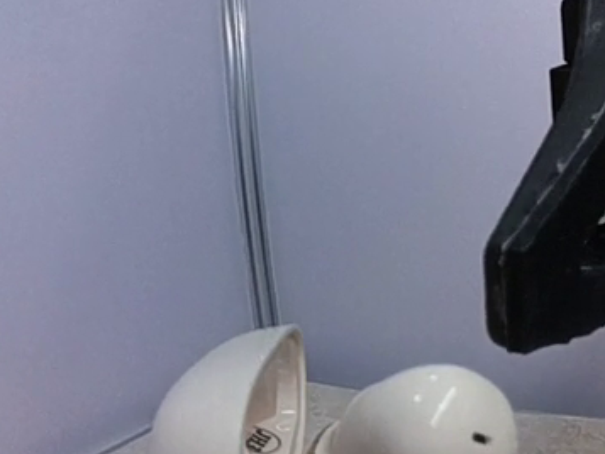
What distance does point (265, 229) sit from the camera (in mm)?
963

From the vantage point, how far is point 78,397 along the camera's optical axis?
703mm

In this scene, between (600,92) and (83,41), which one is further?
(83,41)

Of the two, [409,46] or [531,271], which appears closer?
[531,271]

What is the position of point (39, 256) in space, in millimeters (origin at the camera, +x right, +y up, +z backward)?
(-313, -34, -668)

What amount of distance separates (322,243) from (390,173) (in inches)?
6.26

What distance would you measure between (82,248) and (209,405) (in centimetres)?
70.6

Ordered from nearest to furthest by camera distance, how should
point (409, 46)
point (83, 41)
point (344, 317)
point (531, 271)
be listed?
point (531, 271), point (83, 41), point (409, 46), point (344, 317)

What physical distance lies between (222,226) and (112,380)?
29.7 cm

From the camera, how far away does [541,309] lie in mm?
70

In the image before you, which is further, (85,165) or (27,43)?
(85,165)

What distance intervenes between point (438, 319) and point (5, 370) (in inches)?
22.21

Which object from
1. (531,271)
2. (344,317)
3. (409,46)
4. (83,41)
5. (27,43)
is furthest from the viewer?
(344,317)

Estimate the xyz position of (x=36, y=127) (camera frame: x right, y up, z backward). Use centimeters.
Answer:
(-31.8, 11.7, -66.1)

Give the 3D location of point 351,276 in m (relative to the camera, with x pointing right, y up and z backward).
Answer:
(0.072, -0.074, -0.882)

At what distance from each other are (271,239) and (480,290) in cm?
35.0

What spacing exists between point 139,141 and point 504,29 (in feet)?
1.631

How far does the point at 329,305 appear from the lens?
916 millimetres

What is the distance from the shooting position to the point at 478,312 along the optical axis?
76.8 cm

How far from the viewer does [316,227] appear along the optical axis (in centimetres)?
90.6

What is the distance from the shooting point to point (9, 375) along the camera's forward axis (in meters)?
0.626

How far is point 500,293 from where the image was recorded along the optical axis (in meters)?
0.068

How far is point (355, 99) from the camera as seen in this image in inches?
32.65
